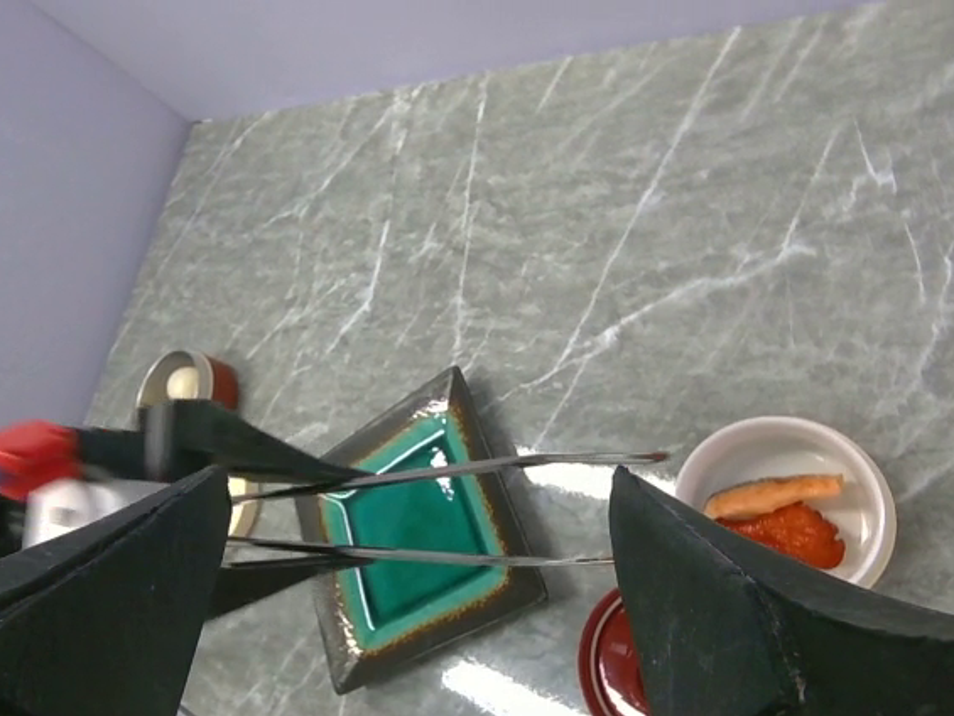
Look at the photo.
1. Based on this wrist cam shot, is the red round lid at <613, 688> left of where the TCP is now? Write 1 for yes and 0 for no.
0
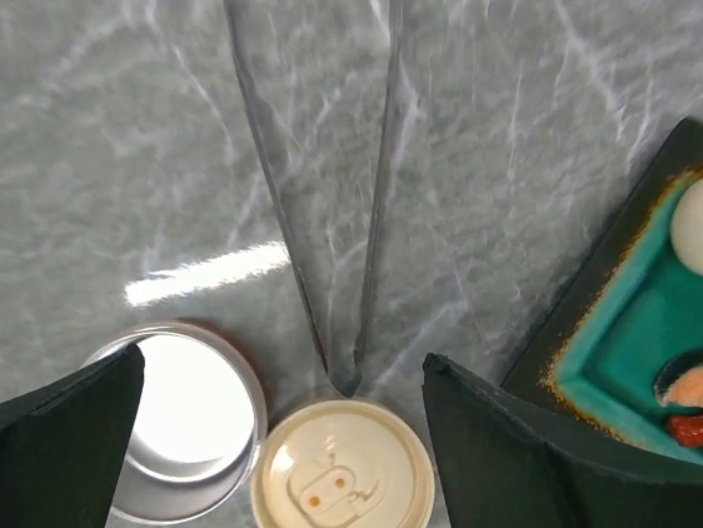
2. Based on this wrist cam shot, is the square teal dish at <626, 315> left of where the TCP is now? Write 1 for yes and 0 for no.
0
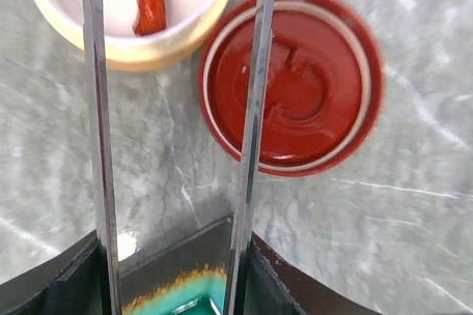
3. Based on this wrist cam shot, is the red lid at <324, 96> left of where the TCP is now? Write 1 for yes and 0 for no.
0
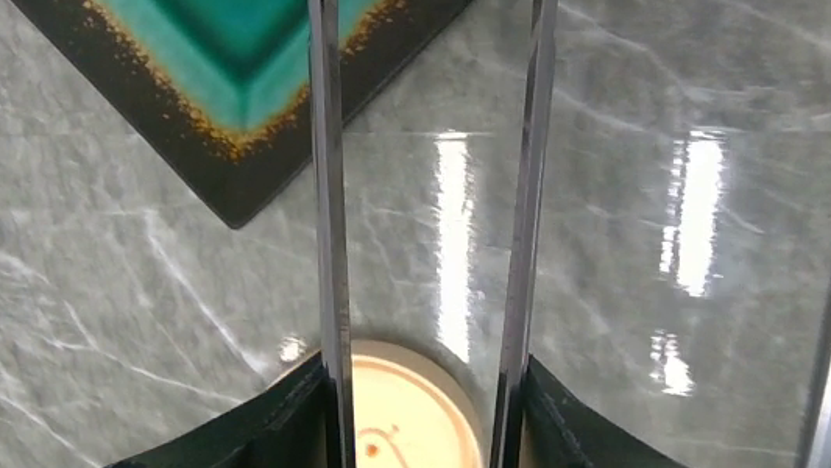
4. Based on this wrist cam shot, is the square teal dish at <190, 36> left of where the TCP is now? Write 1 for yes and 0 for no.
1
